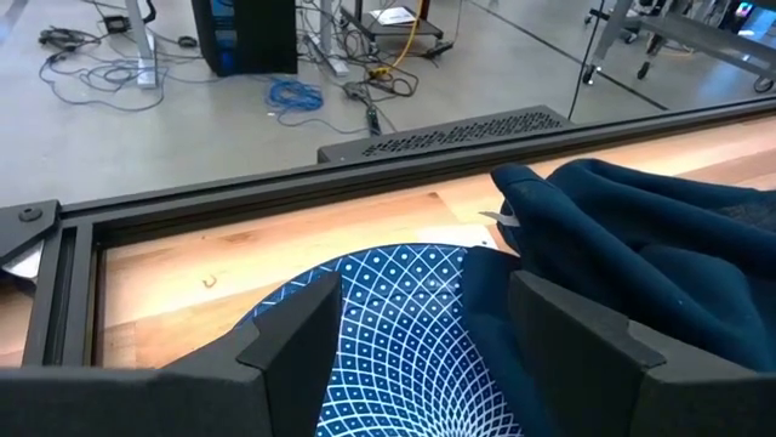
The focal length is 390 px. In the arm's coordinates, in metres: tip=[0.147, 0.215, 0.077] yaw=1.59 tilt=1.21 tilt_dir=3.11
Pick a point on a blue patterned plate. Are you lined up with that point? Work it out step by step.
Blue patterned plate: pixel (388, 317)
Where the gripper would land, going straight down: (389, 421)
Gap right in the picture ≈ -0.001 m
Gap up in the picture ≈ 0.048 m
Picture right, in the arm's axes = (cos(yaw), sin(yaw)) = (cos(1.59), sin(1.59)) = (-0.019, 1.000)
Picture up, in the arm's axes = (-sin(yaw), cos(yaw)) = (-1.000, -0.019)
Move = gap right × picture right + gap up × picture up = -0.001 × (-0.019, 1.000) + 0.048 × (-1.000, -0.019) = (-0.048, -0.002) m
Target = tip + move = (0.147, 0.215) + (-0.048, -0.002) = (0.099, 0.213) m
Length of the move = √((-0.048)² + (-0.002)²) = 0.048 m
Lined up (within 0.02 m)? 0.048 ≥ 0.02, so no
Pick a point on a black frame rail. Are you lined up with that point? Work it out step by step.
Black frame rail: pixel (243, 193)
Where the gripper would land, going straight down: (389, 421)
Gap right in the picture ≈ -0.096 m
Gap up in the picture ≈ 0.130 m
Picture right, in the arm's axes = (cos(yaw), sin(yaw)) = (cos(1.59), sin(1.59)) = (-0.019, 1.000)
Picture up, in the arm's axes = (-sin(yaw), cos(yaw)) = (-1.000, -0.019)
Move = gap right × picture right + gap up × picture up = -0.096 × (-0.019, 1.000) + 0.130 × (-1.000, -0.019) = (-0.128, -0.098) m
Target = tip + move = (0.147, 0.215) + (-0.128, -0.098) = (0.019, 0.117) m
Length of the move = √((-0.128)² + (-0.098)²) = 0.161 m
Lined up (within 0.02 m)? 0.161 ≥ 0.02, so no
